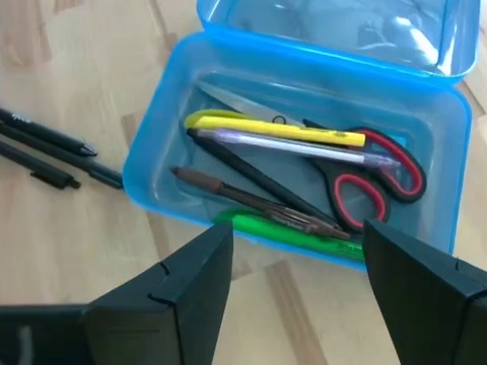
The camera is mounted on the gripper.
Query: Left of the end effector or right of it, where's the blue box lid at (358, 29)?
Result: Right, that's it.
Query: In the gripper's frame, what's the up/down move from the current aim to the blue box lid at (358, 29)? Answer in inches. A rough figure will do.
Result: Move 3 in up.
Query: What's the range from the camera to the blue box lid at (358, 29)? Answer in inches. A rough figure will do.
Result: Close to 11 in.
